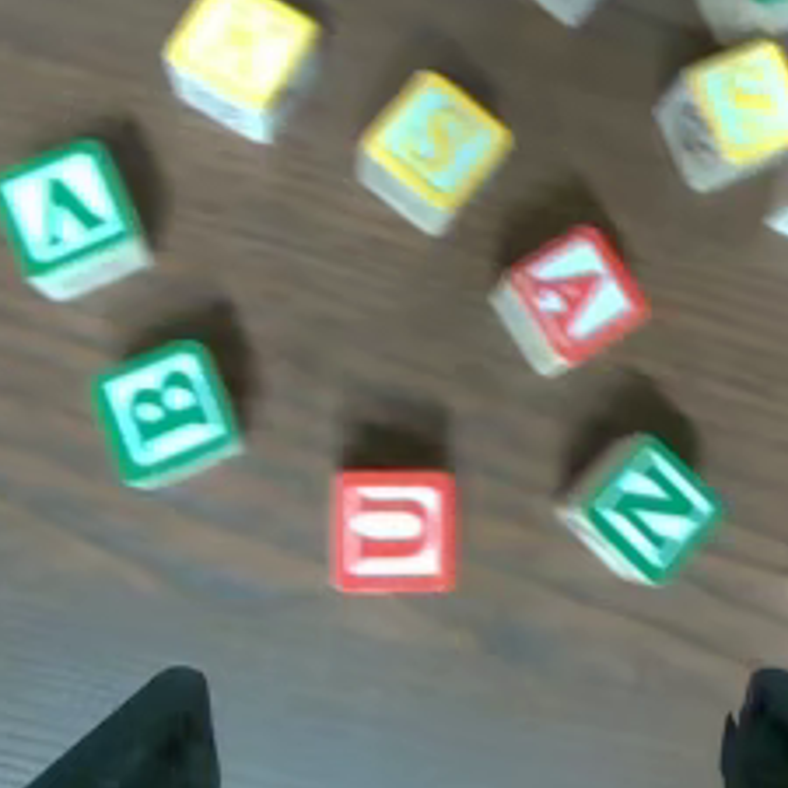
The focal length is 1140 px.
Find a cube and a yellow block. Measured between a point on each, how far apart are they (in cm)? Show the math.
Cube: pixel (436, 141), depth ≈ 31.1 cm
Yellow block: pixel (747, 89), depth ≈ 32.6 cm
Difference across the image ≈ 9.1 cm
Depth difference = 32.6 − 31.1 = 1.5 cm
Distance = √(difference across the image² + depth difference²) = √(9.1² + 1.5²) = 9.2 cm
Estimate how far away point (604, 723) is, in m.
0.323
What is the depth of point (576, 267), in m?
0.311
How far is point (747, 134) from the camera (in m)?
0.324
